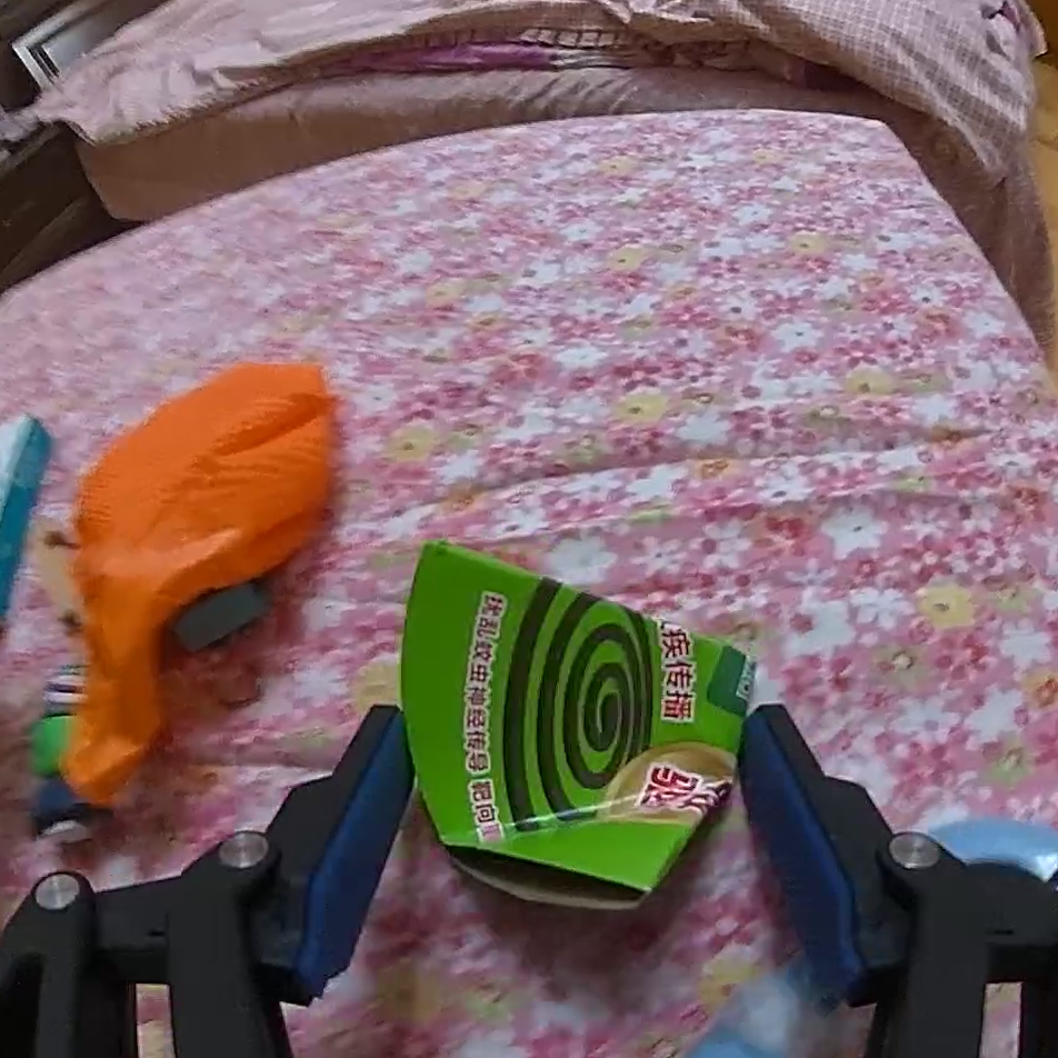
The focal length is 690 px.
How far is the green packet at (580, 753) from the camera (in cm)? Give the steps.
Real size ≈ 5.8 cm
Endpoints: (402, 689), (719, 803)
Size in the image = √((719 - 402)² + (803 - 689)²) = 337 px
Distance = focal length · real size / size in the image = 690 · 5.8 / 337 = 11.9 cm
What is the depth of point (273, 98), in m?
0.790
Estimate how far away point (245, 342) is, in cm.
22.1
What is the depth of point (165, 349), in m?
0.233
